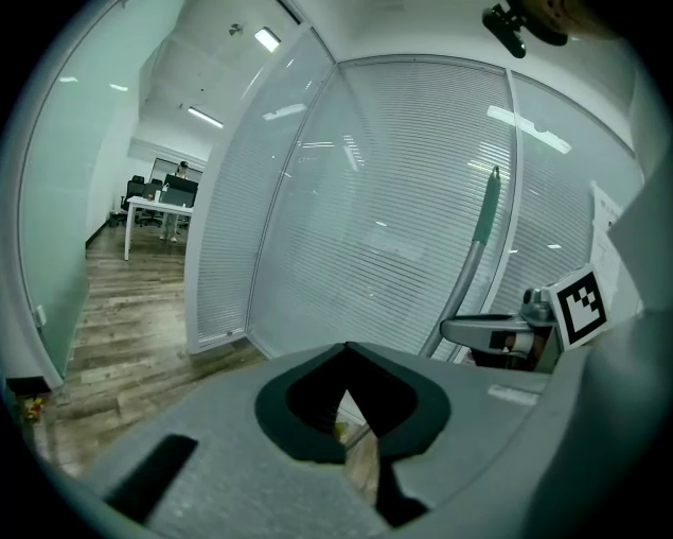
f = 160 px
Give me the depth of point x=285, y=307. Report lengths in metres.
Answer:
0.971 metres or so.
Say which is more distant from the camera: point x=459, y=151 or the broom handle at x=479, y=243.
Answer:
It's point x=459, y=151.
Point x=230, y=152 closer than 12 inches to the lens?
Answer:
Nope
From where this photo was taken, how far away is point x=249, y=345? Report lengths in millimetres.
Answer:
Estimated at 1094 millimetres.
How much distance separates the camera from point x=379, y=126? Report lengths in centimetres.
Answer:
66.8 centimetres, roughly.
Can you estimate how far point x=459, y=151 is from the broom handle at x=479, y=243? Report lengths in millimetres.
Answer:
Best guess: 729 millimetres.
